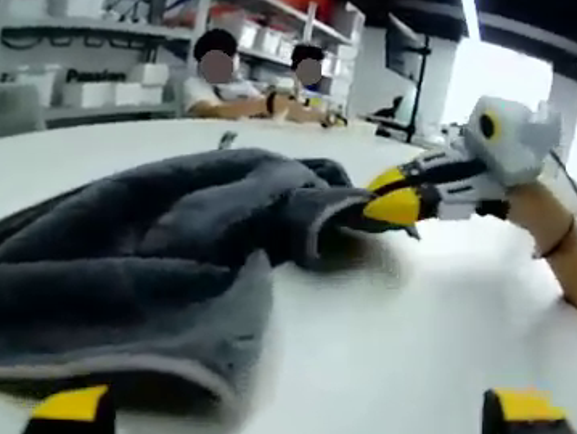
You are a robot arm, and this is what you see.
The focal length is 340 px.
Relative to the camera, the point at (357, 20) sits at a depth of 178.0 in.
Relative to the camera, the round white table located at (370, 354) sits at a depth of 7.8 in.
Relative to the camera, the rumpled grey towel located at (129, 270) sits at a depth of 7.7 in.
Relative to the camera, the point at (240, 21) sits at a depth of 103.3 in.
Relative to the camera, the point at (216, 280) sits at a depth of 8.9 in.
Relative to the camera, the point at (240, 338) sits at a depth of 6.1 in.
